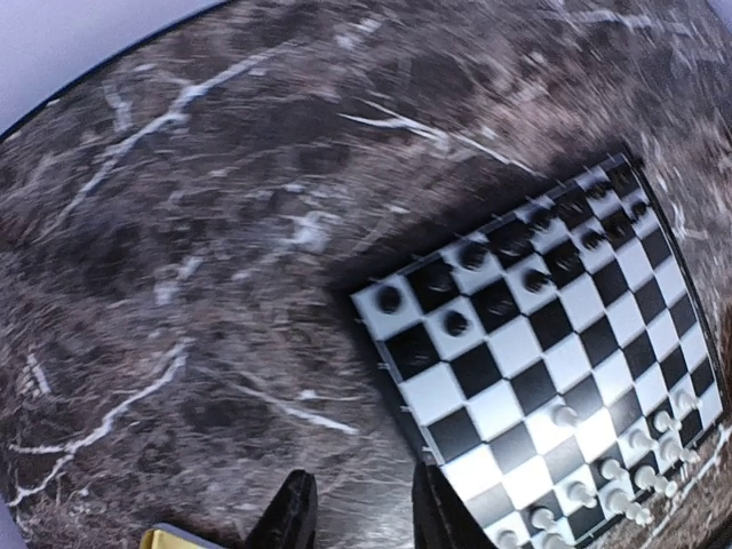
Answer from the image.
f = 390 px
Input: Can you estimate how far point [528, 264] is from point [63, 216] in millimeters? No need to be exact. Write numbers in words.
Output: Three hundred seventy-three millimetres
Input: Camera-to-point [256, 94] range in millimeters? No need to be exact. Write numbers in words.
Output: Two hundred eighty-four millimetres
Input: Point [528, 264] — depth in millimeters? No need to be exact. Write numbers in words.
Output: Two hundred fifty-two millimetres
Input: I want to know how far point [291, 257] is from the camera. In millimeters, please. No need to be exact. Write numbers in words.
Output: Two hundred sixty-eight millimetres
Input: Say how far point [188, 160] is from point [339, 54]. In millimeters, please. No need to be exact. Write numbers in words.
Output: One hundred fifty millimetres
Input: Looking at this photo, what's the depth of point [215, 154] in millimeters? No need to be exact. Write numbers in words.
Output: Two hundred seventy-seven millimetres
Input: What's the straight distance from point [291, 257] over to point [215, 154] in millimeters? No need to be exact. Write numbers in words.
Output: One hundred two millimetres
